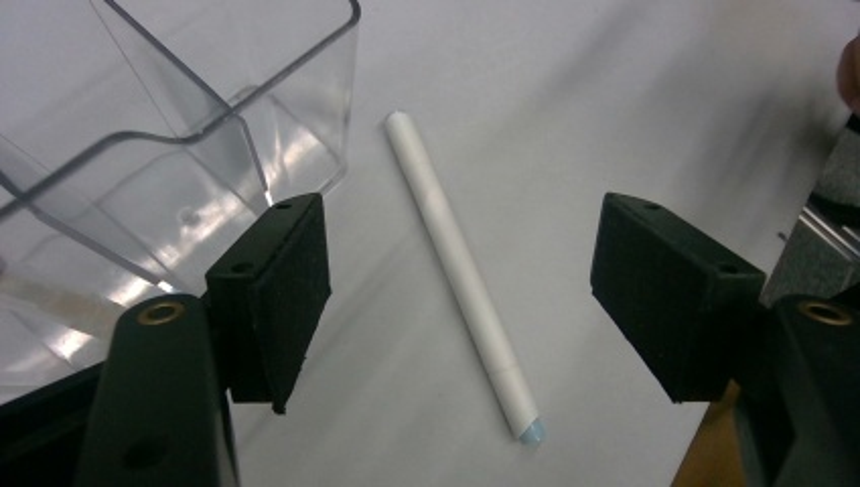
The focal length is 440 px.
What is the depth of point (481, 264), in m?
0.194
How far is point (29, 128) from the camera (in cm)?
17.4
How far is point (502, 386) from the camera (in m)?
0.170
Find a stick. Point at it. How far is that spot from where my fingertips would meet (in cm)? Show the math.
Where the fingertips would meet: at (469, 251), depth ≈ 11.2 cm
Stick: at (461, 268), depth ≈ 18.0 cm
Forward = object depth - fingertip depth = 18.0 - 11.2 = 6.8 cm
Right of the fingertips ≈ 0.3 cm
Down from the fingertips ≈ 0.8 cm
Total distance = √(forward² + right² + down²) = √(6.8² + 0.3² + 0.8²) = 6.9 cm
